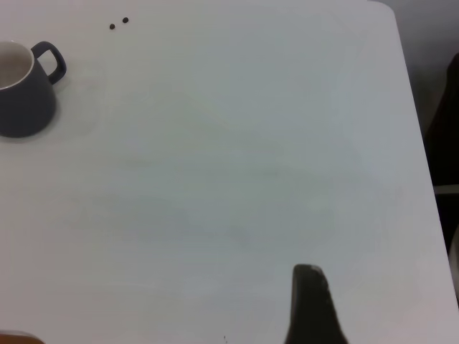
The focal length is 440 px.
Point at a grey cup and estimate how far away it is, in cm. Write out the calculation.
Location: (25, 100)
Edge pixels: (33, 46), (33, 134)
Apparent size = 134 - 46 = 88 px
Real size ≈ 10.5 cm
Depth = focal length × real size / apparent size = 440 × 10.5 / 88 = 52.5 cm
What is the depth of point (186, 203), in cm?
50.4
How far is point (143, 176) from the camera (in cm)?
52.0
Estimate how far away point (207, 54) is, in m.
0.622
